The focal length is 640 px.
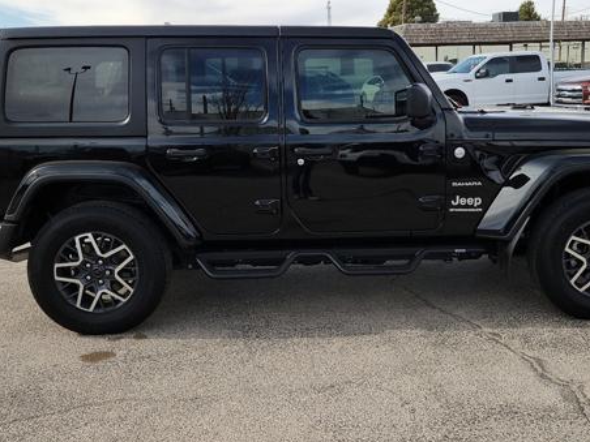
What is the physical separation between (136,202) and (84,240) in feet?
1.28

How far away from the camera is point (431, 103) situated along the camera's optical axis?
3.90m

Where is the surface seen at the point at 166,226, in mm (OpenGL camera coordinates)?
(-796, -31, -4005)

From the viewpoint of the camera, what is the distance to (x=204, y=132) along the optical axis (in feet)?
13.0

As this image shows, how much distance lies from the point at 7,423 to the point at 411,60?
119 inches

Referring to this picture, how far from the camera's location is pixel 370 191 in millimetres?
4007

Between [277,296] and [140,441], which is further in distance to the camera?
[277,296]

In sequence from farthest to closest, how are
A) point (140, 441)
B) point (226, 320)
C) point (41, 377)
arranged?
point (226, 320) > point (41, 377) > point (140, 441)

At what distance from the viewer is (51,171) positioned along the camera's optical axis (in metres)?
3.86

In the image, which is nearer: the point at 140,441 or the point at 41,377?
the point at 140,441

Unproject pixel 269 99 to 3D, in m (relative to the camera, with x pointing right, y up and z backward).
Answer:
(-0.16, 0.76, -3.97)

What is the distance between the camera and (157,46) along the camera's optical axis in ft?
13.0

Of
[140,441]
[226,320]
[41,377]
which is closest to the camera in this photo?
[140,441]

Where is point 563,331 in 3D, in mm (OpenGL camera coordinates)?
(1666, -690, -3877)

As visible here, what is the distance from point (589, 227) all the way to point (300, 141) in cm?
191

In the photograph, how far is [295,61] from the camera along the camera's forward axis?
398cm

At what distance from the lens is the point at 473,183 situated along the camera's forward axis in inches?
158

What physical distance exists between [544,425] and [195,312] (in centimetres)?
245

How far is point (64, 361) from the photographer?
12.3 feet

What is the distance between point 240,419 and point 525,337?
72.6 inches

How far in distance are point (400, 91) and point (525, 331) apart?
1.69 meters

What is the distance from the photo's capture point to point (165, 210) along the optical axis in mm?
3921
